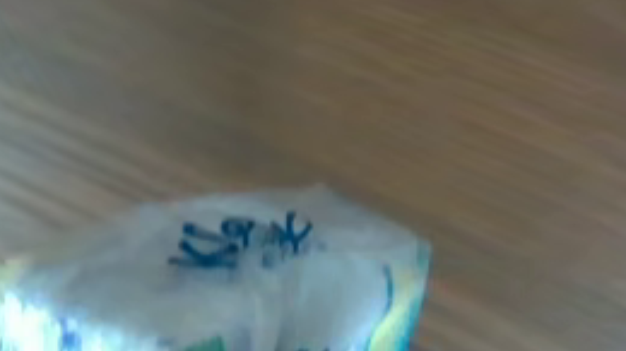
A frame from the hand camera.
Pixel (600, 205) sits 15.2cm from the camera.
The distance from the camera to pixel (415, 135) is 15.6cm.
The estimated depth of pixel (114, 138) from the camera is 17.0cm.
